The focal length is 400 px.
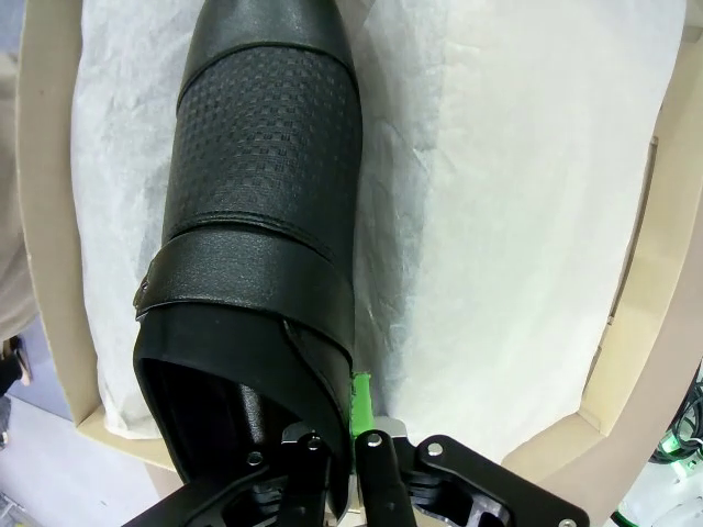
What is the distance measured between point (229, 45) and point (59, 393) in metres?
2.444

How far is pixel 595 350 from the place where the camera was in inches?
11.02

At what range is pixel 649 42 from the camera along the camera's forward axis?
14.9 cm

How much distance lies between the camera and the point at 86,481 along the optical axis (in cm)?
206.5

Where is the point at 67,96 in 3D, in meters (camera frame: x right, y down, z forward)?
(-0.172, -0.108, 0.182)

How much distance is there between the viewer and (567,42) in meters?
0.143

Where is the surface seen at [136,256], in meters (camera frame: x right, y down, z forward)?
(-0.119, -0.009, 0.202)

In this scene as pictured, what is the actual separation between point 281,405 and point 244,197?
5.5cm

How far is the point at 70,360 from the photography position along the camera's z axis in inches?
8.59

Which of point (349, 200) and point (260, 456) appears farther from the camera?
point (349, 200)

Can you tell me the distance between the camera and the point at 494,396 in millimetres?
208

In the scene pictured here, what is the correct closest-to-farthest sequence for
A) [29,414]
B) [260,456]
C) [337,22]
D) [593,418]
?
1. [260,456]
2. [337,22]
3. [593,418]
4. [29,414]

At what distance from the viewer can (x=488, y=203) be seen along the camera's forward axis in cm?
14.9

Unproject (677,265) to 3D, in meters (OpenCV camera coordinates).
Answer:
(0.230, -0.006, 0.212)

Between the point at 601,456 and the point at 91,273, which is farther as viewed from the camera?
the point at 601,456

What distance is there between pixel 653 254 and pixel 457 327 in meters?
0.189

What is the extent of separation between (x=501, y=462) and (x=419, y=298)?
0.188 metres

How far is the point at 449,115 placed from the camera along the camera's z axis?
0.417 feet

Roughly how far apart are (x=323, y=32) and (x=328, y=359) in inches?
4.23

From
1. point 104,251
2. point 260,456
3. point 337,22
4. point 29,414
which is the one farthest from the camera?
point 29,414

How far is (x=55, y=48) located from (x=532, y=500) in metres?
0.289

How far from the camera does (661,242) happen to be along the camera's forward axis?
22.3 cm

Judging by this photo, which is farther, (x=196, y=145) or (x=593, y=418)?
(x=593, y=418)
